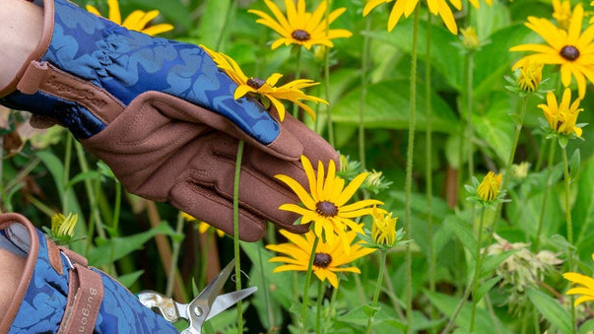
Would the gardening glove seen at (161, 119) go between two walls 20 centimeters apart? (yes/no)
yes
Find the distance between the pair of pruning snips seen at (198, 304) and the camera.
about 124.6 centimeters
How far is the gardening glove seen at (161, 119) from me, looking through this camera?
about 127.3 centimeters
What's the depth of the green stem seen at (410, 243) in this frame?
about 130.6 centimeters
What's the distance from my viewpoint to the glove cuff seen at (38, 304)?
about 107.7 centimeters
